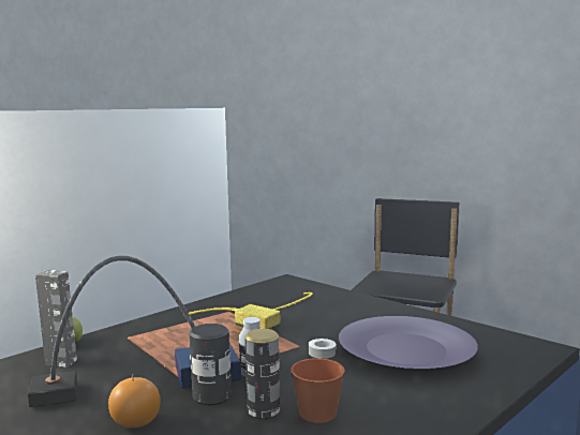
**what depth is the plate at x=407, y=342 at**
1.180 m.

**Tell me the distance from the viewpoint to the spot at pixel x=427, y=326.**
Maybe 1.239 m.

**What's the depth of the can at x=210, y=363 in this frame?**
Somewhere near 0.914 m.

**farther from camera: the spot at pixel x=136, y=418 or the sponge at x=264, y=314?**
The sponge at x=264, y=314, by depth.

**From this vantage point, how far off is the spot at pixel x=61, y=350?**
Maybe 1.068 m.

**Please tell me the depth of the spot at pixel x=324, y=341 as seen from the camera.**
Looks like 1.151 m.

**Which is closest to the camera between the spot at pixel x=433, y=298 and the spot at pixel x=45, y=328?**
The spot at pixel x=45, y=328 is closer to the camera.

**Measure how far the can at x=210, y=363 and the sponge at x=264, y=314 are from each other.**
approx 0.347 m

